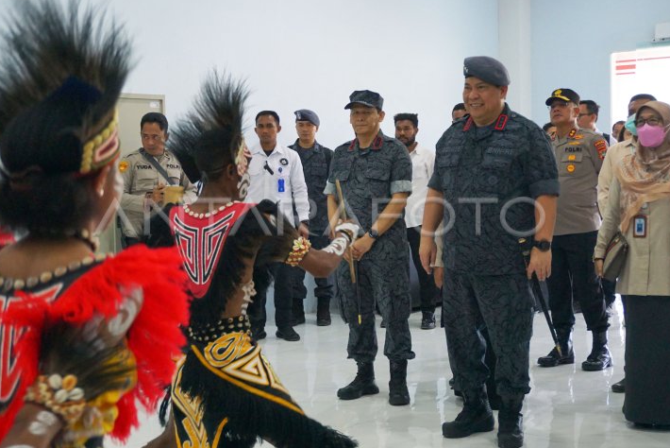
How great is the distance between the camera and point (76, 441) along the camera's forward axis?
143 cm

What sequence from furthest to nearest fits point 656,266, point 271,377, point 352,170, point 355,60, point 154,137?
point 355,60 > point 154,137 > point 352,170 > point 656,266 > point 271,377

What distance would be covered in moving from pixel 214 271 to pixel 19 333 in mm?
1229

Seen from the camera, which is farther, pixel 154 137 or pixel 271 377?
pixel 154 137

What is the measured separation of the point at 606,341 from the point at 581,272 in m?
0.47

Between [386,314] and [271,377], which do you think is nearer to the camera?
[271,377]

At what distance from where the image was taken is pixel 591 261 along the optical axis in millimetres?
5092

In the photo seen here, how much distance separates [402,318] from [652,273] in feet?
4.23

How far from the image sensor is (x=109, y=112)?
1481mm

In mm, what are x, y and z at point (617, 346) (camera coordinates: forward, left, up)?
(5824, -1977, -855)

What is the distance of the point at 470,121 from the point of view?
3724 mm

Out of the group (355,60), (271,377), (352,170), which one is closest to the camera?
(271,377)

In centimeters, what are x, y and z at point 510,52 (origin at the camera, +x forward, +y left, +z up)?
(1083, -229, 224)

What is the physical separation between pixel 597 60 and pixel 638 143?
6.96 meters

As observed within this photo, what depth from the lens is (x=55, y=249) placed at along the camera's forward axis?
4.74 feet

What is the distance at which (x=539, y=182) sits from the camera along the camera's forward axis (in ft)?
11.6

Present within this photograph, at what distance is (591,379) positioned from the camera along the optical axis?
4858 mm

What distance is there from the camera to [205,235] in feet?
8.64

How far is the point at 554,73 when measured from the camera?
10.7 metres

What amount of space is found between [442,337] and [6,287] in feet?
16.8

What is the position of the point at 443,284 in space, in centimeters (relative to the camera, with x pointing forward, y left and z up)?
(392, -51, -28)

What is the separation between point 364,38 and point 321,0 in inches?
29.4

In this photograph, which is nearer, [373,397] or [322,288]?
[373,397]
